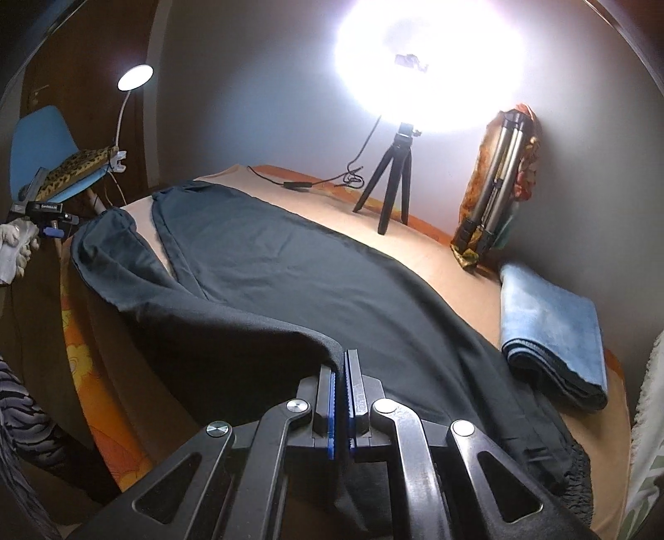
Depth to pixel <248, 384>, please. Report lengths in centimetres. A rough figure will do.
16 centimetres
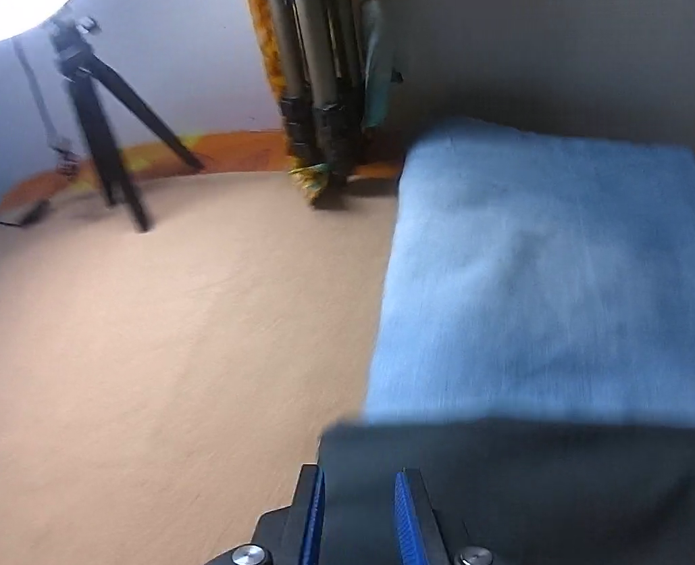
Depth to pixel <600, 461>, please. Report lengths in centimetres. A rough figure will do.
13 centimetres
